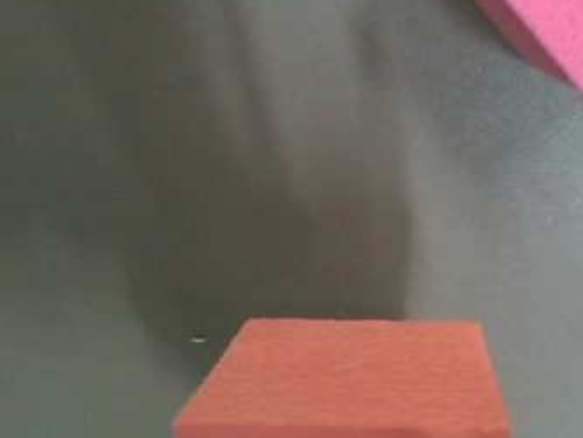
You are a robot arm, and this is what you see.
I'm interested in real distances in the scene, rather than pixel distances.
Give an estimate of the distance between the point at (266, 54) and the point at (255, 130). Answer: 2.1 centimetres
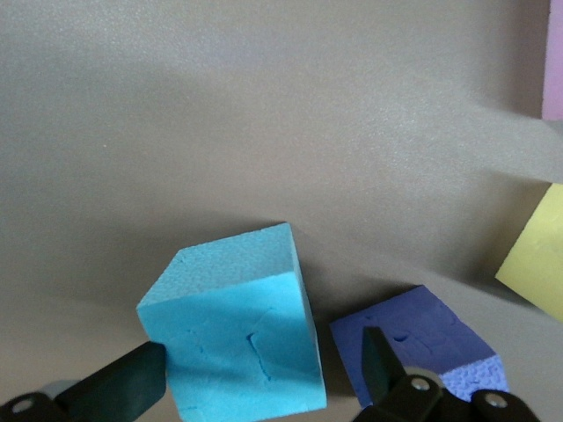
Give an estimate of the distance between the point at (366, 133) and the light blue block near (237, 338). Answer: 11.0 centimetres
